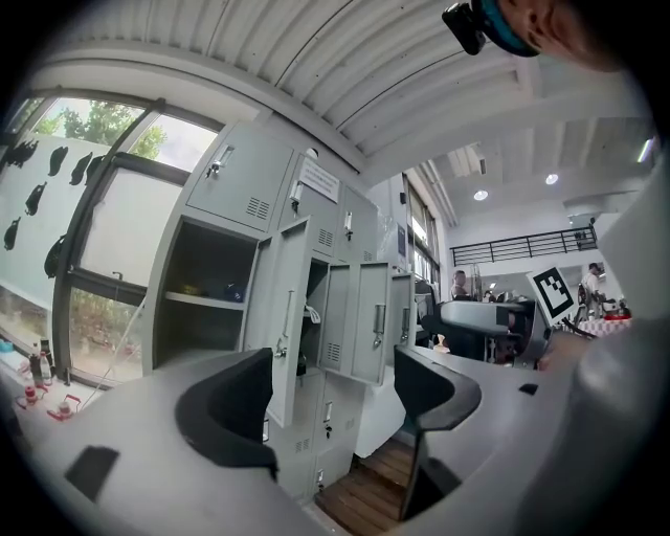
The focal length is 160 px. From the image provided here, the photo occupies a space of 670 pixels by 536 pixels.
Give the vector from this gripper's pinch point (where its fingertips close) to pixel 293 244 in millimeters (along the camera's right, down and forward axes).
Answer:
(-96, -107, 228)

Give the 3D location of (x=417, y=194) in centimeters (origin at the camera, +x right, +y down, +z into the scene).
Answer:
(259.4, -232.9, 431.6)

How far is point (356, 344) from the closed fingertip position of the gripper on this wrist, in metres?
0.463

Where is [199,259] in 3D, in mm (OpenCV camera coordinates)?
(-591, -43, 573)

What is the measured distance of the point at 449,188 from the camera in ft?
13.881

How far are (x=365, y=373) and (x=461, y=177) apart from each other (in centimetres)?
593.2

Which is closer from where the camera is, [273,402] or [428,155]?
[273,402]

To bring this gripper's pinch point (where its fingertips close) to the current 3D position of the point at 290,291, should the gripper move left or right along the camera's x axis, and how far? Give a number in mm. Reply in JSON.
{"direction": "left", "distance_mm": 91}

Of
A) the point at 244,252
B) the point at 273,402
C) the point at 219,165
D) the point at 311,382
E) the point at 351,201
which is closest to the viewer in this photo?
the point at 273,402

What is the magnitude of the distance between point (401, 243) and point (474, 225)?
5066 mm

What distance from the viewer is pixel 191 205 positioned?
1.104ft

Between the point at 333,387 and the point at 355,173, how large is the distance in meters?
1.941

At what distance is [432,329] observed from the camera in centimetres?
21.6

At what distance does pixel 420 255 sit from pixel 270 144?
12.510 ft

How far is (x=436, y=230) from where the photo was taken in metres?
5.115

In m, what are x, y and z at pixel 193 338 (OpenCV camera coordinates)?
(-0.630, 0.314, 0.535)

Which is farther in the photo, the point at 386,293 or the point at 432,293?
the point at 432,293

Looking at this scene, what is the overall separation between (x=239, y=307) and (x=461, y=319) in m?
0.510

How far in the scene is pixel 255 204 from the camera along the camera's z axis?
1.541ft

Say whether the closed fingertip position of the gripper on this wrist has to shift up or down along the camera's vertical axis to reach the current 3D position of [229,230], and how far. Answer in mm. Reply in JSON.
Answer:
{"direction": "up", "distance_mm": 167}

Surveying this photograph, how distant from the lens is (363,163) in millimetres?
1598

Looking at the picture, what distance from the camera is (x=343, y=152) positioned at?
1435 mm

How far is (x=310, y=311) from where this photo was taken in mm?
628

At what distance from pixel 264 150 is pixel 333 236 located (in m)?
0.453

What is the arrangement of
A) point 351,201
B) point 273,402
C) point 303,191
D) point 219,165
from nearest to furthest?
1. point 273,402
2. point 219,165
3. point 303,191
4. point 351,201

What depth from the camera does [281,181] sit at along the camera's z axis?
539 millimetres
